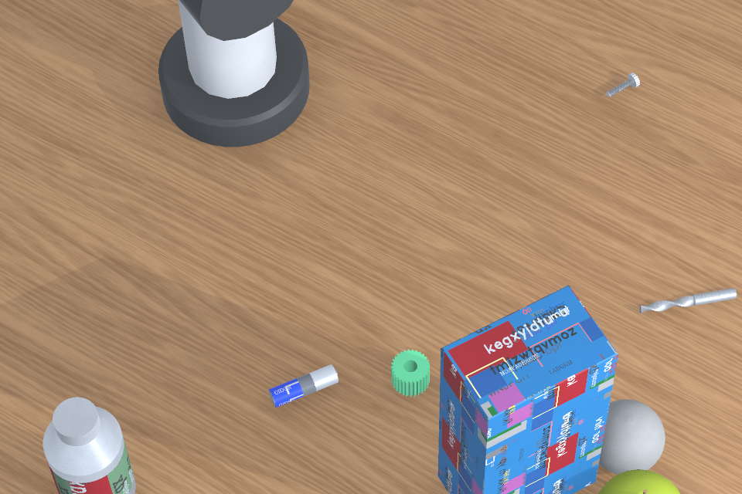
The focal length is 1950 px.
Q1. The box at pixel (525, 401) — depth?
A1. 1.21m

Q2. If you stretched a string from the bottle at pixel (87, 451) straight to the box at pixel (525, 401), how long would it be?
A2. 0.30m

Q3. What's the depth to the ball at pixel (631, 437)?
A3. 1.34m

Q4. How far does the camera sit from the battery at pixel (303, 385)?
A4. 1.41m

